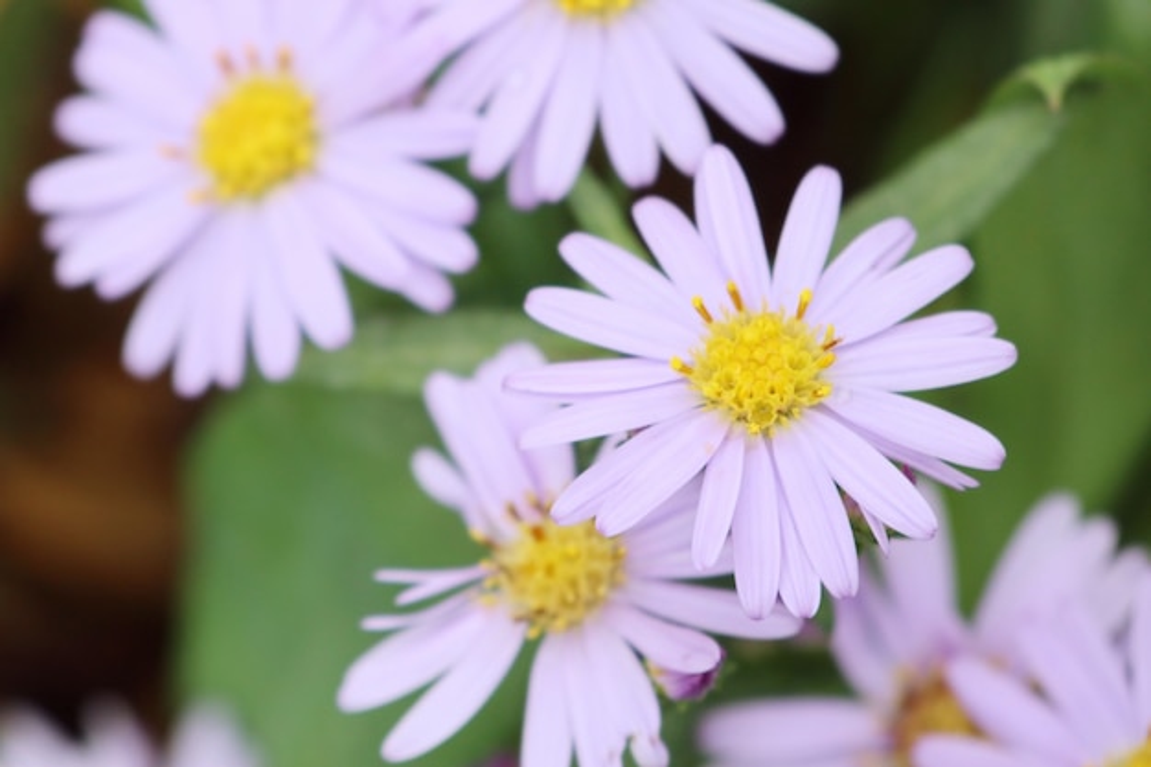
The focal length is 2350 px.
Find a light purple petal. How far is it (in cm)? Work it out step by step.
Location: (706, 609)
Edges: (622, 589), (798, 629)
Size in the image = sqrt((798 - 622)**2 + (629 - 589)**2) = 180 px
Physical size ~ 1.0 cm
Depth = focal length * physical size / size in the image = 2350 * 1.0 / 180 = 13.1 cm
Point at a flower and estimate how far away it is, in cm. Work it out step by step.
Location: (765, 383)
Edges: (530, 313), (1001, 446)
Size in the image = sqrt((1001 - 530)**2 + (446 - 313)**2) = 489 px
Physical size ~ 2.7 cm
Depth = focal length * physical size / size in the image = 2350 * 2.7 / 489 = 13.0 cm
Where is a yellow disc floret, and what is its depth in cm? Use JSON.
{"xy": [760, 365], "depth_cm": 13.1}
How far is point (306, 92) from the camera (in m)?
0.165
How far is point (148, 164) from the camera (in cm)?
16.7
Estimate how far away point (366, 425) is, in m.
0.179
